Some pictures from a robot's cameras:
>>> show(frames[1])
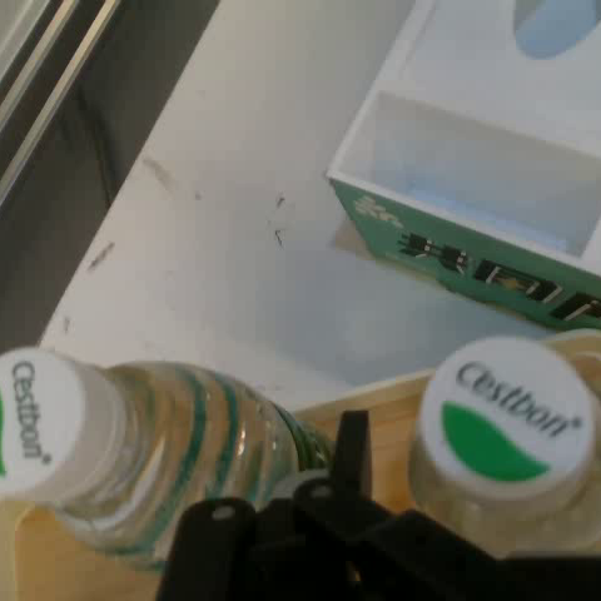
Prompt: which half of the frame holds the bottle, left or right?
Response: left

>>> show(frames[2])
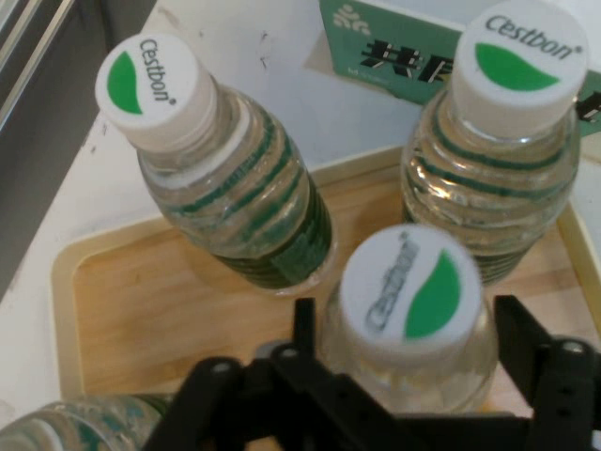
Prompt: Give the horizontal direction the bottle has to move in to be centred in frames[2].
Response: left

